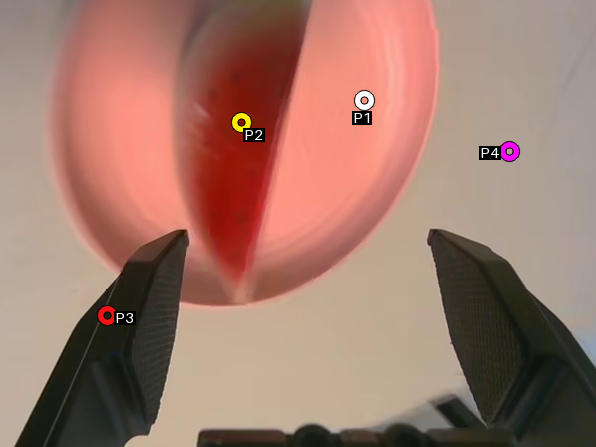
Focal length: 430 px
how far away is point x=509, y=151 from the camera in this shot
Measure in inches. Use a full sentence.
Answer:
The distance between the camera and point x=509, y=151 comes out to 12.9 inches.
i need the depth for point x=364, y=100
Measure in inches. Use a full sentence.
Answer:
Point x=364, y=100 lies at roughly 9.4 inches from the camera.
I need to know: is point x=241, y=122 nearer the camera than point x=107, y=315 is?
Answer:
No
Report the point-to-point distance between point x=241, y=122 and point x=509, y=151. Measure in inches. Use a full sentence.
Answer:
The distance from point x=241, y=122 to point x=509, y=151 is 8.7 inches.
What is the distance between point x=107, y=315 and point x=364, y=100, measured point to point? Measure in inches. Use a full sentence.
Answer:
Taking depth into account, point x=107, y=315 and point x=364, y=100 are 7.6 inches apart.
